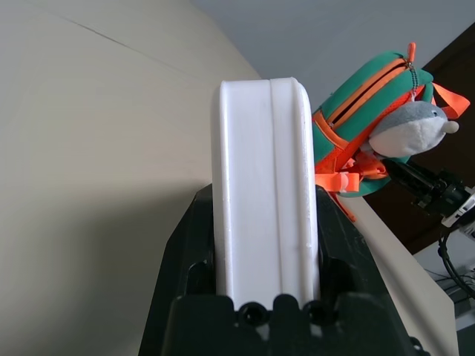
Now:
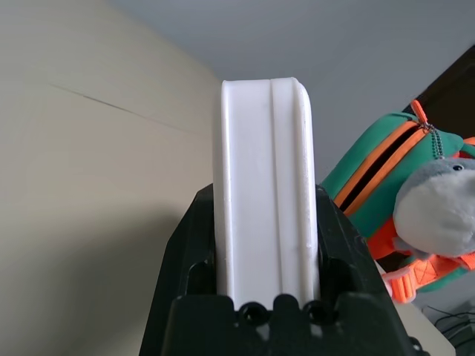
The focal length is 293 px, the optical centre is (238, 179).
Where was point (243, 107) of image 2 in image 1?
moved
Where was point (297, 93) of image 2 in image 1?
on the gripper
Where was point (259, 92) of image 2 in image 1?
moved
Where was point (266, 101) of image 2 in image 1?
moved
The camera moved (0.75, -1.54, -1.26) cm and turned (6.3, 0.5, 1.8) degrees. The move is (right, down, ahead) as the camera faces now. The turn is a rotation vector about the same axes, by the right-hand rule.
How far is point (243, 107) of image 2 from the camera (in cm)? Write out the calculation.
In image 1: it moved, so can't triangulate
Depth: about 8.5 cm
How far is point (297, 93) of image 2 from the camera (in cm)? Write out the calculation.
In image 1: it moves with the camera, so can't triangulate
Depth: about 8.5 cm
